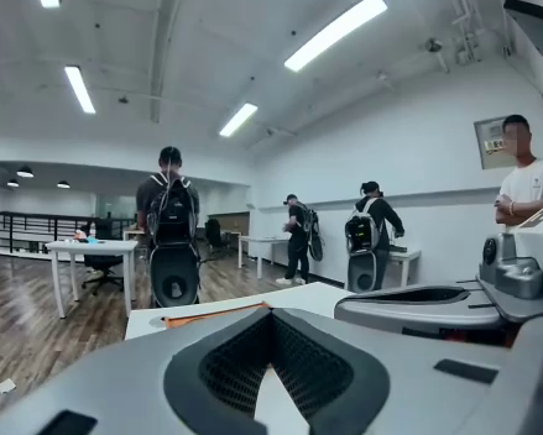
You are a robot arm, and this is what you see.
closer: the spot at (114, 304) or the spot at (217, 193):
The spot at (114, 304).
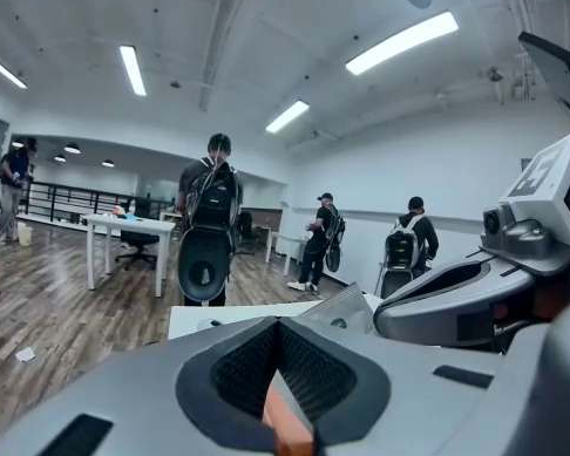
closer: the spot at (432, 196) or the spot at (174, 190):
The spot at (432, 196).
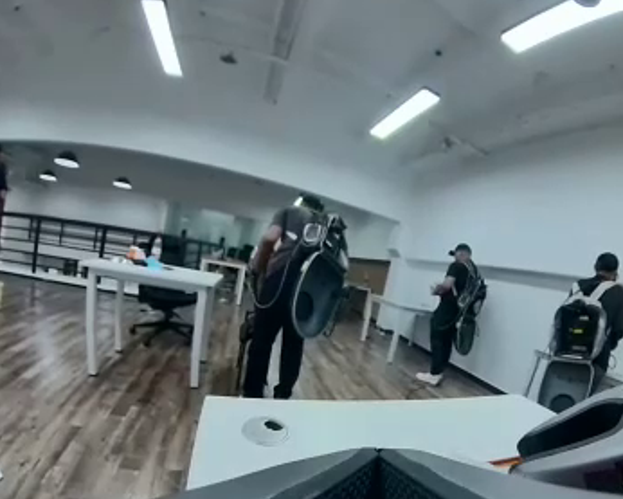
closer: the spot at (182, 471) or the spot at (198, 388):
The spot at (182, 471).
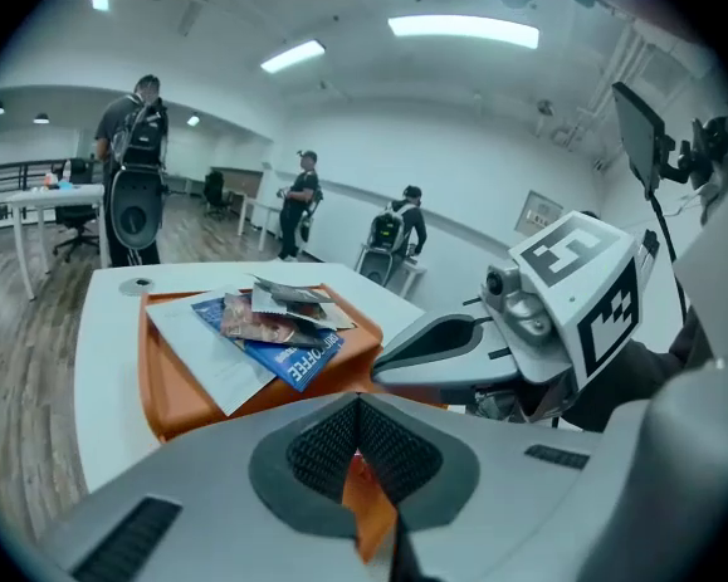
closer: the spot at (498, 229) or the spot at (319, 177):
The spot at (498, 229).
